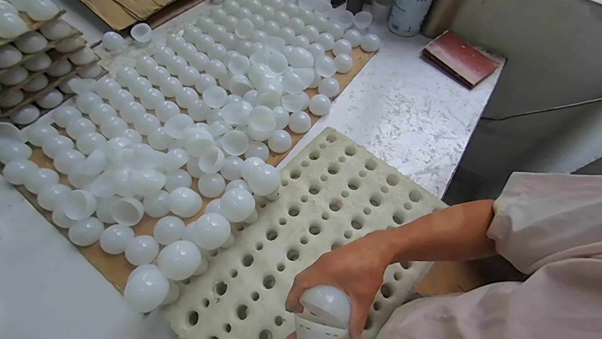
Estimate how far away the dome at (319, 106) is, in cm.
80.2
